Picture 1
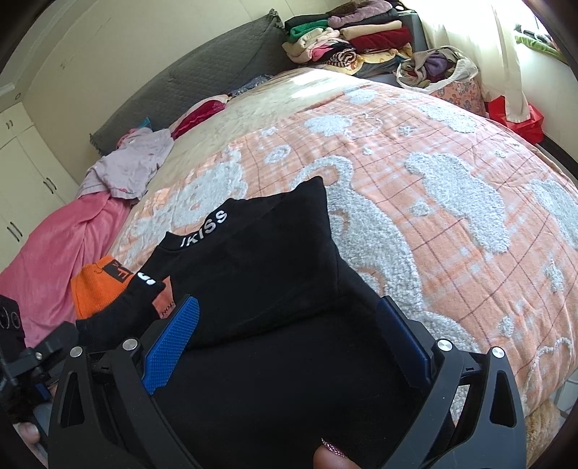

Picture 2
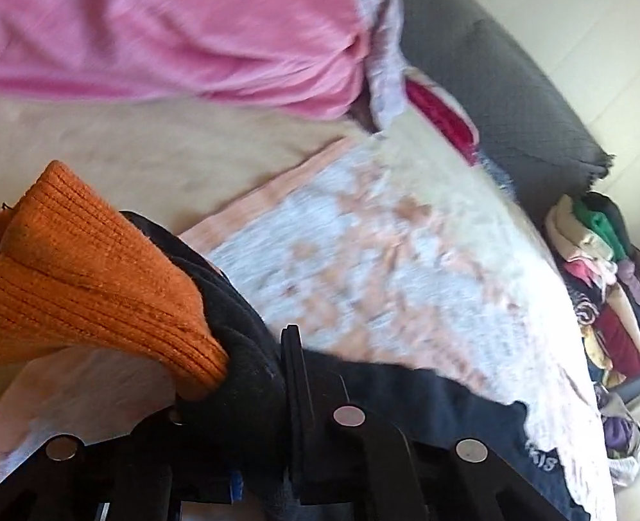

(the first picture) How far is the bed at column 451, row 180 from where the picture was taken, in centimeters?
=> Around 20.5 cm
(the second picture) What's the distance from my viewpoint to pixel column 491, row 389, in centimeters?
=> Around 42.3 cm
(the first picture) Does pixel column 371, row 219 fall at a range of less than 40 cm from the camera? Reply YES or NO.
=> YES
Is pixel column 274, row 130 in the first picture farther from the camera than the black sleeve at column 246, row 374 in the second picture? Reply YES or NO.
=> YES
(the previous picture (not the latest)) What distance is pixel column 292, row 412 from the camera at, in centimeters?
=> Around 12.8 cm
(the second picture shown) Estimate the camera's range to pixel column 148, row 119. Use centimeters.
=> Around 31.4 cm
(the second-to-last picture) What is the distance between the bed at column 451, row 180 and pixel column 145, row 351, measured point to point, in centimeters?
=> Around 30.7 cm
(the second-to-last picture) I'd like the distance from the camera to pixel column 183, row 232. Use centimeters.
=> Around 37.7 cm
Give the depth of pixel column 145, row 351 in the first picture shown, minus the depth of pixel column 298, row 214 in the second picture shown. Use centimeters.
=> -29.9 cm
